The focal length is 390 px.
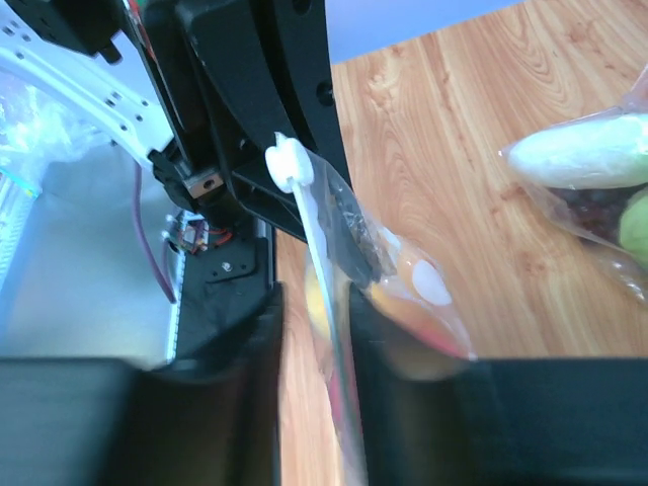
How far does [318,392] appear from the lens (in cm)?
39.1

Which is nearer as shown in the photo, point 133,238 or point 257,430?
point 257,430

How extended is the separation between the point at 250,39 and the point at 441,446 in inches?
4.96

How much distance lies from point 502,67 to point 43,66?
0.534 m

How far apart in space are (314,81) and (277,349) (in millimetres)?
97

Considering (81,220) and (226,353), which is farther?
(81,220)

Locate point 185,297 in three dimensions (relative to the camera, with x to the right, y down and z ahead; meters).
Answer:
(-0.169, 0.071, 0.495)

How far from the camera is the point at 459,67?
54.4cm

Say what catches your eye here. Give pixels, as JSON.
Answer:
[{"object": "zip strip", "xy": [319, 263]}]

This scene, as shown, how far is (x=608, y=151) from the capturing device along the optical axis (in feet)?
0.980

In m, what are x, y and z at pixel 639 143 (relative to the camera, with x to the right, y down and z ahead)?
(0.235, -0.072, 0.284)

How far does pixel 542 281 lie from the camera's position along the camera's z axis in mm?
373

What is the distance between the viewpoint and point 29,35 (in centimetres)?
36.6

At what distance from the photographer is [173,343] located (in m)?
0.468

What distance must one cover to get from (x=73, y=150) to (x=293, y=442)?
650 millimetres

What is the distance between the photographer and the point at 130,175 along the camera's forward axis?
2.169 feet

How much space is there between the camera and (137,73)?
15.84 inches

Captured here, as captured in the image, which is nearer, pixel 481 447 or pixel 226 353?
pixel 481 447
